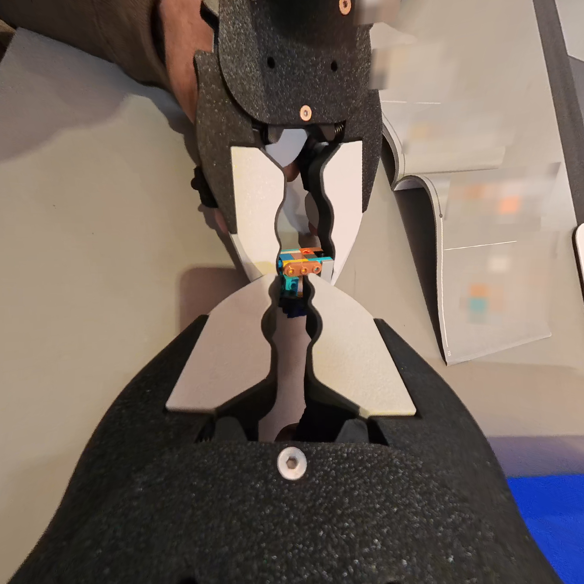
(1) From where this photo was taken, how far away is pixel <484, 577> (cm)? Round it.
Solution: 4 centimetres
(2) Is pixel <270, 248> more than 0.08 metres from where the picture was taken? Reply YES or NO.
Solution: YES
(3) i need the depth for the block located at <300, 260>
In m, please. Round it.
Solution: 0.15 metres
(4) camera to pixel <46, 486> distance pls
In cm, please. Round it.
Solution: 14 centimetres
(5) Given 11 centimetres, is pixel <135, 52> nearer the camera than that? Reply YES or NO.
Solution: NO
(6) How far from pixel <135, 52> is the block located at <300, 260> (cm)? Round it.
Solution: 19 centimetres
